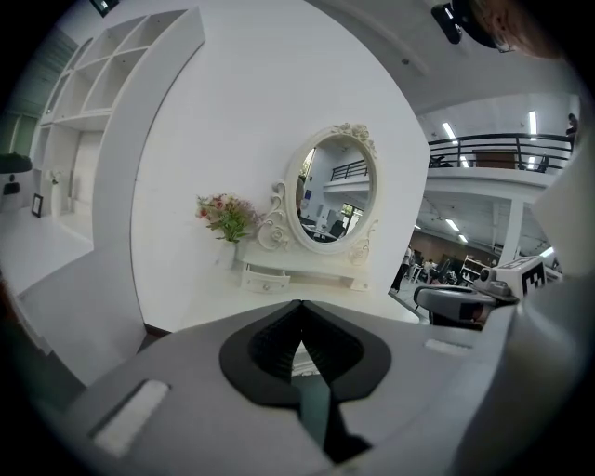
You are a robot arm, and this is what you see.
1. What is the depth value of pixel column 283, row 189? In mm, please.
~579 mm
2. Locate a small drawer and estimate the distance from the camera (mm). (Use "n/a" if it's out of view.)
column 269, row 276, 485 mm
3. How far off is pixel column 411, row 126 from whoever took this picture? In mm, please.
~747 mm
